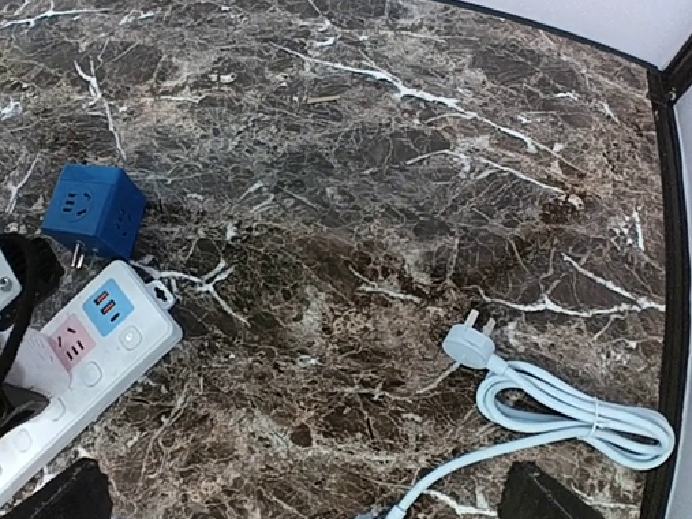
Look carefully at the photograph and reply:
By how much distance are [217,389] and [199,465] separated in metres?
0.06

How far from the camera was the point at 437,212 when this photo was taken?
15.03 inches

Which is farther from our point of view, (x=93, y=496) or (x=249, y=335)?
(x=249, y=335)

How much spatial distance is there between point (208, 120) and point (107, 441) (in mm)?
293

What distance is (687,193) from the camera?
438 millimetres

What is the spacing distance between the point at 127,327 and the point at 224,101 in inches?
8.97

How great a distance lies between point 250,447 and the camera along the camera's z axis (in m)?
0.32

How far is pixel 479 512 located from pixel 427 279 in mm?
185

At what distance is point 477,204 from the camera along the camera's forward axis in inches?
15.18

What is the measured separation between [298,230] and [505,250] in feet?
0.56

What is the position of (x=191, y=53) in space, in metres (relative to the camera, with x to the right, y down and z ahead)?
(-0.157, -0.214, 0.436)

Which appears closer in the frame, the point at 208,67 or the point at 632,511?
the point at 632,511

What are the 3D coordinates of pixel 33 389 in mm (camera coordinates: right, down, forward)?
(-209, 89, 258)

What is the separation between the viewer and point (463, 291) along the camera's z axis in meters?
0.36

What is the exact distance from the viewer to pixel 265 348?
1.123 ft

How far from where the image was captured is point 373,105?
16.36 inches

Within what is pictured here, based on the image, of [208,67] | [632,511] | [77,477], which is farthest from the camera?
[208,67]

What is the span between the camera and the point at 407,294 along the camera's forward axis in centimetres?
35.9

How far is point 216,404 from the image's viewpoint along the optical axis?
327 millimetres

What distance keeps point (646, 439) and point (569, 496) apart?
0.32m

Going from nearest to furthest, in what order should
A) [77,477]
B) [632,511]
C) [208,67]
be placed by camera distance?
[77,477] < [632,511] < [208,67]

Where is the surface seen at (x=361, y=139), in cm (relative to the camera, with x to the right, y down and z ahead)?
(1.4, -10.4, 40.3)

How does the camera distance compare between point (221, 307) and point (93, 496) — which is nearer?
point (93, 496)
